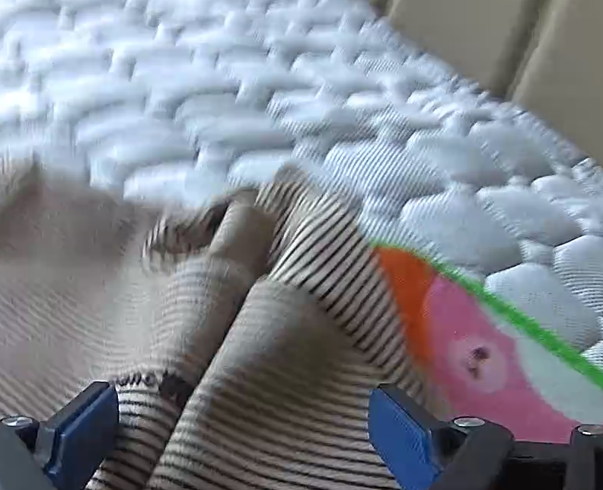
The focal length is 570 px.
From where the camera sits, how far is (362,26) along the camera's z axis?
597 mm

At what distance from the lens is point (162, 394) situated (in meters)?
0.12

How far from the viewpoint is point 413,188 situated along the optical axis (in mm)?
364

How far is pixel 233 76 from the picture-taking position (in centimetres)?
42.4

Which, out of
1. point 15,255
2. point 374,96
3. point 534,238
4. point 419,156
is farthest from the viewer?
point 374,96

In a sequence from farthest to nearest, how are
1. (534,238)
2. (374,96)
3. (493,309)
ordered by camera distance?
(374,96) > (534,238) > (493,309)

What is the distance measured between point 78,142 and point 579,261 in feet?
1.07

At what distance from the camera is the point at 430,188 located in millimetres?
370

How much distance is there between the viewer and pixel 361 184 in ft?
1.18

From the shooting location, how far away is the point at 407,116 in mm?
439

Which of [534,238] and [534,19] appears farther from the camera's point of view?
[534,19]

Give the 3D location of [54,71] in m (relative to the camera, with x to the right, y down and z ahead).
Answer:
(-0.181, -0.131, 0.380)

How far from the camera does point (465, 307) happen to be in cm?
27.5

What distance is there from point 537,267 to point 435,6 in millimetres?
358

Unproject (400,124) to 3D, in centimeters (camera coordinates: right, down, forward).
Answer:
(7.7, -9.2, 42.8)

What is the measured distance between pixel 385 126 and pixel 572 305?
0.19 m

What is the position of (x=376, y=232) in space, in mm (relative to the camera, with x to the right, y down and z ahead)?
(43, -7, 324)

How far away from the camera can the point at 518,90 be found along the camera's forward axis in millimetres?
524

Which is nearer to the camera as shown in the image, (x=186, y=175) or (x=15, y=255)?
(x=15, y=255)

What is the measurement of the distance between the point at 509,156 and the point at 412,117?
8.5 cm

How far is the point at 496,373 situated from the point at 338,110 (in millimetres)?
245
